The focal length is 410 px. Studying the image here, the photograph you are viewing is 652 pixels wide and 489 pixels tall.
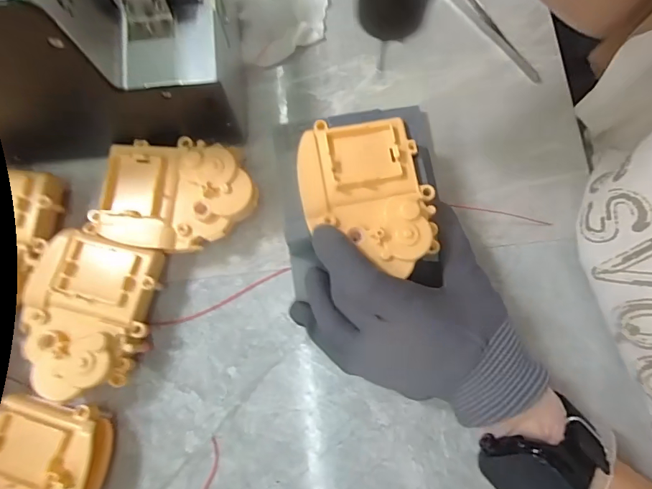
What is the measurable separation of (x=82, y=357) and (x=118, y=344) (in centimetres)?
1.9

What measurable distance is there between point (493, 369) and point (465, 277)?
51 millimetres

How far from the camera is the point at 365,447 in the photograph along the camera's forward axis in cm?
26.3

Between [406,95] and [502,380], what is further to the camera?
[406,95]

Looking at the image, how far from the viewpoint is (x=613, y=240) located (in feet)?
0.83

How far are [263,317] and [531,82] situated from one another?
0.27 meters

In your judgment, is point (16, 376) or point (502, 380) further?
point (16, 376)

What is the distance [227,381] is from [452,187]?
0.675 feet

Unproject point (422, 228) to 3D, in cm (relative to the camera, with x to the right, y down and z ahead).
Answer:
(5.3, -0.9, 22.6)

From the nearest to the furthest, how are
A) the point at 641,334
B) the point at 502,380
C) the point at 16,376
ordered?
the point at 502,380, the point at 641,334, the point at 16,376

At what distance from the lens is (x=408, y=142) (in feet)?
0.79

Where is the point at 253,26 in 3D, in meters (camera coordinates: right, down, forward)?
(-0.056, -0.169, 0.317)

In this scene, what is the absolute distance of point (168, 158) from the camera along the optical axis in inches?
10.54

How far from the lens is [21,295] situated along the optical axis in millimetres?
256

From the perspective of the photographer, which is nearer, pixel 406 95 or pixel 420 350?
pixel 420 350

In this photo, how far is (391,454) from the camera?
262mm

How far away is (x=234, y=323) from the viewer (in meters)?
0.28

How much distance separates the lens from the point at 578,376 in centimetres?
27.5

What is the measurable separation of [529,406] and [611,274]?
0.10m

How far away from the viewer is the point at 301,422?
0.27m

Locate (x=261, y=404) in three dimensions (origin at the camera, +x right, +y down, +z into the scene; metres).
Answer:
(-0.043, 0.105, 0.269)

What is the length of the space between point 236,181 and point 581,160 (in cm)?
24.7

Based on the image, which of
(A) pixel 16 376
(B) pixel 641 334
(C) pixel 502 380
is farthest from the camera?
(A) pixel 16 376
